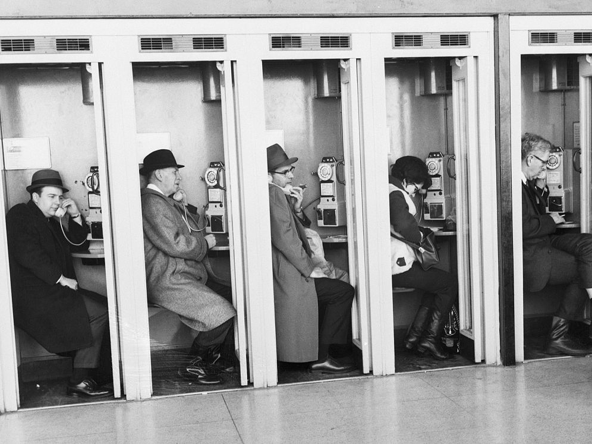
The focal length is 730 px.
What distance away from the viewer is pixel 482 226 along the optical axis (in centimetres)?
473

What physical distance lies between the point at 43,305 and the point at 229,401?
1254 millimetres

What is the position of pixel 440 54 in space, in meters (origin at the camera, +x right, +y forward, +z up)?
(0.90, 4.57, 1.04)

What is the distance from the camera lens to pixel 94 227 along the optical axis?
473 centimetres

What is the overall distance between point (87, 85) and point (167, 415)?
205cm

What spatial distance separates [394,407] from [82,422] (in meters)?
1.71

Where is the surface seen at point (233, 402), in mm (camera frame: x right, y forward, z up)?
(-363, 4242, -1045)

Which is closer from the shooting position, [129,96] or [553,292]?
[129,96]

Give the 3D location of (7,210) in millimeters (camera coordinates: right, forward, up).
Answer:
(-1705, 4335, 70)

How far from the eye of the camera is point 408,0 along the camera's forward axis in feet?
14.7

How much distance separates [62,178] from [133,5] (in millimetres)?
1229

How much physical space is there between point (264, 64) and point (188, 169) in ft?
2.96

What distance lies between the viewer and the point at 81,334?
442 centimetres

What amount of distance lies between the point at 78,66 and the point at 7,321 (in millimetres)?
1584

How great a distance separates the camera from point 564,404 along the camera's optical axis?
4.00 meters

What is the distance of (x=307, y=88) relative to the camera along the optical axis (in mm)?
5141

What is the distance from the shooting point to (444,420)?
3819mm

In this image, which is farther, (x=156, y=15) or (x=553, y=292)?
(x=553, y=292)

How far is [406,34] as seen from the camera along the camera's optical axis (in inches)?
178

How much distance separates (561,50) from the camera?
469 centimetres
